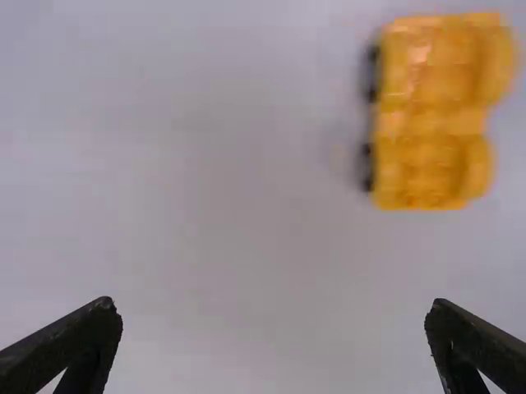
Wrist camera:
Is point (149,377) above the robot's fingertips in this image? Nope.
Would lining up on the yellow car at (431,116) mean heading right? Yep.
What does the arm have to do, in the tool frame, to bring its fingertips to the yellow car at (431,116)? Right by 7.4 cm, up by 4.3 cm and forward by 7.9 cm.
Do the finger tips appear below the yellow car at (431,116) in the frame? Yep.
